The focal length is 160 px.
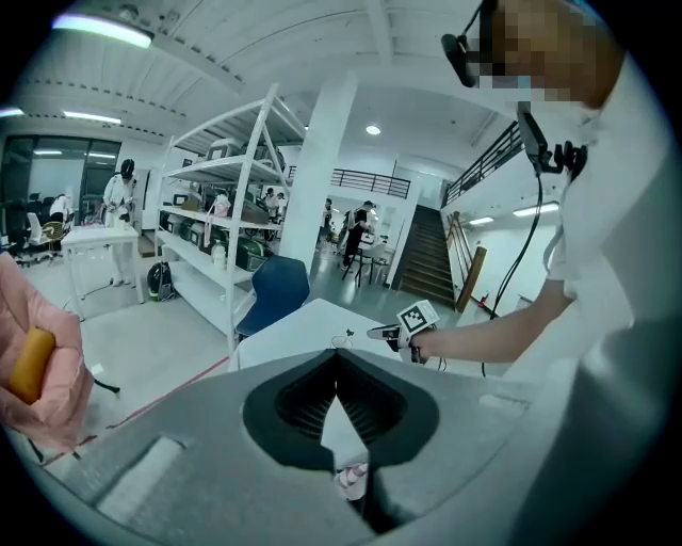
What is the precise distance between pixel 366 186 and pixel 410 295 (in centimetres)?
536.9

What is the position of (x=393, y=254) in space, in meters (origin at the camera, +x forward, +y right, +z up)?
(3.047, 1.086, 0.348)

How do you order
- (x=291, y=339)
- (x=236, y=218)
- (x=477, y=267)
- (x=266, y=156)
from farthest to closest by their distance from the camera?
(x=477, y=267) → (x=266, y=156) → (x=236, y=218) → (x=291, y=339)

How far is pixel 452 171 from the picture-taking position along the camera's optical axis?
4.838m

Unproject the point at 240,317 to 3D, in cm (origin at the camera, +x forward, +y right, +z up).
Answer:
(115.5, -78.2, -36.2)

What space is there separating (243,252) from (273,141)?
1.193 m

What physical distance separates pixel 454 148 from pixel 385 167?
9.302 ft

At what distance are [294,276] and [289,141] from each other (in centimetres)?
135.0

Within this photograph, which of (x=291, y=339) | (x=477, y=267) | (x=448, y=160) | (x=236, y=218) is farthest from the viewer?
(x=448, y=160)

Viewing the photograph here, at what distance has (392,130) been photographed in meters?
4.783

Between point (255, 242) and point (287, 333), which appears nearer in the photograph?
point (287, 333)

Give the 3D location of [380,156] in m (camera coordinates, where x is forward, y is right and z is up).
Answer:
(5.808, 1.795, 4.864)

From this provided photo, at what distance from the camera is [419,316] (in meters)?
0.363

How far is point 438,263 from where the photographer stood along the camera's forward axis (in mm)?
3465

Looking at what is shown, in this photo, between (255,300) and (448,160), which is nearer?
(255,300)

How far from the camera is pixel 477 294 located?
3387 millimetres

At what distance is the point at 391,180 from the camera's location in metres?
5.912

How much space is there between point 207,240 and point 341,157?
7230 millimetres

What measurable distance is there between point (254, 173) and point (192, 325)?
5.075 feet

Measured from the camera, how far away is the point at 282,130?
1.113m

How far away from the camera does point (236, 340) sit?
1193 millimetres

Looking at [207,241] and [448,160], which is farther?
[448,160]

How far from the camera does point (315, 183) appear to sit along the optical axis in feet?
4.054
